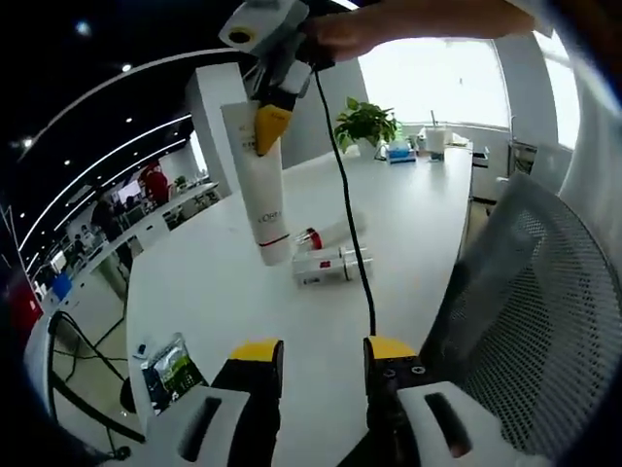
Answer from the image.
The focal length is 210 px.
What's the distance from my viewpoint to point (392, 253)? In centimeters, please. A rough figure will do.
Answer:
34
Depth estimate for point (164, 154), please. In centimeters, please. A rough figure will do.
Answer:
411
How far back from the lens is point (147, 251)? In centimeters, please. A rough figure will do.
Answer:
75
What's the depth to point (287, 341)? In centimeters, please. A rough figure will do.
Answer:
24
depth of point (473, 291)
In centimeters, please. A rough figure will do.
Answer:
21
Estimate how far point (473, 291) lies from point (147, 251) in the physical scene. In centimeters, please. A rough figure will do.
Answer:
119
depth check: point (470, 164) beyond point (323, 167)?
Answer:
no
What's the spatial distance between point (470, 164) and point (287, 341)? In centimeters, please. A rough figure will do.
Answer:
98
